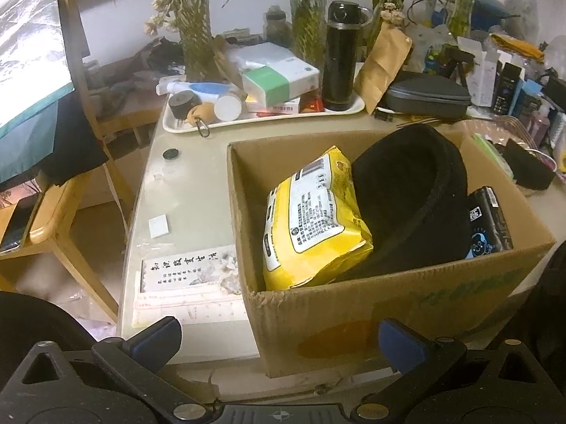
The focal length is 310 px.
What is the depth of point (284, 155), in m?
0.281
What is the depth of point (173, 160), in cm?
52.7
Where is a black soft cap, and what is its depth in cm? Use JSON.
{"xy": [409, 180], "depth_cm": 22.0}
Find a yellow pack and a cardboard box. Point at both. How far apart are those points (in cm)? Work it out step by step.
Yellow pack: at (316, 233), depth ≈ 20.0 cm
Cardboard box: at (304, 329), depth ≈ 20.3 cm
Gap in the image plane ≈ 6.5 cm
Depth gap = 20.3 - 20.0 = 0.3 cm
Straight-line distance = √(gap in the image plane² + depth gap²) = √(6.5² + 0.3²) = 6.5 cm
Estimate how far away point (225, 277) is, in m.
0.379
